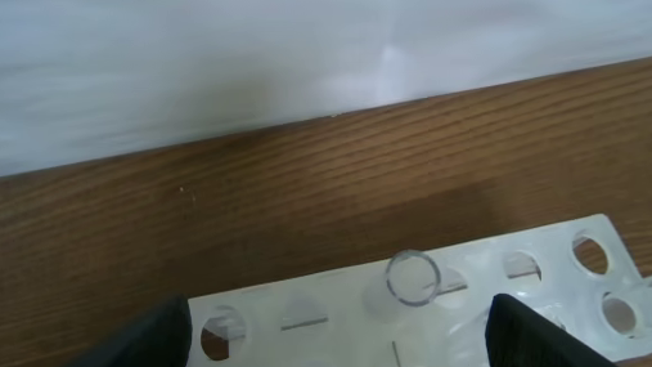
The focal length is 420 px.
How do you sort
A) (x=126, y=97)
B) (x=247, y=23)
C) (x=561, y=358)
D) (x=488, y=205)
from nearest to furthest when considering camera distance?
(x=561, y=358), (x=247, y=23), (x=126, y=97), (x=488, y=205)

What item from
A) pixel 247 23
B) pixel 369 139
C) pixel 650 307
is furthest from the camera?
pixel 369 139

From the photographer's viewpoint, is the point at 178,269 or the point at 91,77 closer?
the point at 91,77

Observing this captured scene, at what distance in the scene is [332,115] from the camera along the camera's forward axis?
31.0 cm

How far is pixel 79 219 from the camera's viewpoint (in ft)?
0.910

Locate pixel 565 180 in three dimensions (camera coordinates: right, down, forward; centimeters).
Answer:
(16.6, -0.2, 28.5)

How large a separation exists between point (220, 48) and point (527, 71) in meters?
0.232

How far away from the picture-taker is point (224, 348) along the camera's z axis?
6.12 inches

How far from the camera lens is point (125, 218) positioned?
277 mm

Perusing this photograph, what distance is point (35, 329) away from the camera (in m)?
0.246

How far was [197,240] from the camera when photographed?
0.269 metres

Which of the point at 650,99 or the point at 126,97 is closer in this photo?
the point at 126,97

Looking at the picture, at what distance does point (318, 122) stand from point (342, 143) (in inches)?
1.00

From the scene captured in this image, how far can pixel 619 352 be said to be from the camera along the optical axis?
14.6cm

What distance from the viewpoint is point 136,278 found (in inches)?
10.19

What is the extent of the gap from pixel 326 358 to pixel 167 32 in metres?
0.181

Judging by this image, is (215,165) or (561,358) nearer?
(561,358)

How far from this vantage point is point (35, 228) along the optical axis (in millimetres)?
275

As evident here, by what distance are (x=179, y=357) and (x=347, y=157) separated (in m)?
0.218

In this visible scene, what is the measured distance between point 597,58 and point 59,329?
1.381 feet

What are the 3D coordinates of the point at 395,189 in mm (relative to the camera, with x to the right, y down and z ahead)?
(47, 4, 282)

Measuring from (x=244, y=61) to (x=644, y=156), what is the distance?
28.8 cm

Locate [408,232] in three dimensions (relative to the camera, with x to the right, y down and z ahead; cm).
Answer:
(5.3, 3.1, 26.8)
